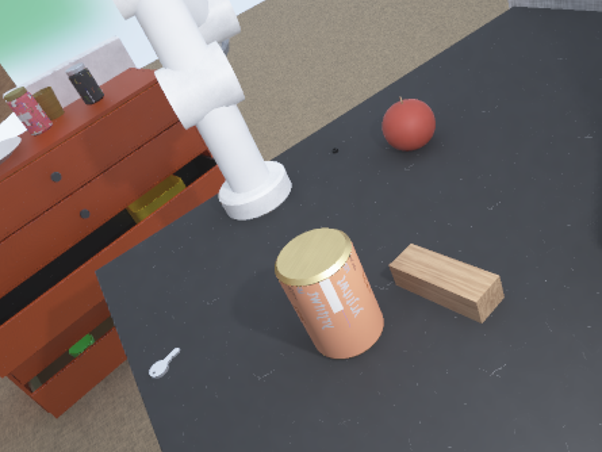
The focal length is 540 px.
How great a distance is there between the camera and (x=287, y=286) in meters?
0.47

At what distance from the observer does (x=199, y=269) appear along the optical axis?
730 mm

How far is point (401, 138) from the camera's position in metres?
0.73

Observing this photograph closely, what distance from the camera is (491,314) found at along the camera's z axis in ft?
1.61

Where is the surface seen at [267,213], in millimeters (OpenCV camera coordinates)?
(-48, -18, 773)

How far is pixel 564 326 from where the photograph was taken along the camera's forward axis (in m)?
0.45

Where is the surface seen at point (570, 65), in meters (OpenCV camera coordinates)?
(0.394, -0.234, 0.780)

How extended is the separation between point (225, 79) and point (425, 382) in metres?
0.44

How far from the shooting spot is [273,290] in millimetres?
637

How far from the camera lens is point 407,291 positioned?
0.55m

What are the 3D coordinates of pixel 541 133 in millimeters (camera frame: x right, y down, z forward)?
(306, -117, 678)

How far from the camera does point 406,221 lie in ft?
2.11

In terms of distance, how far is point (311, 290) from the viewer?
1.503ft
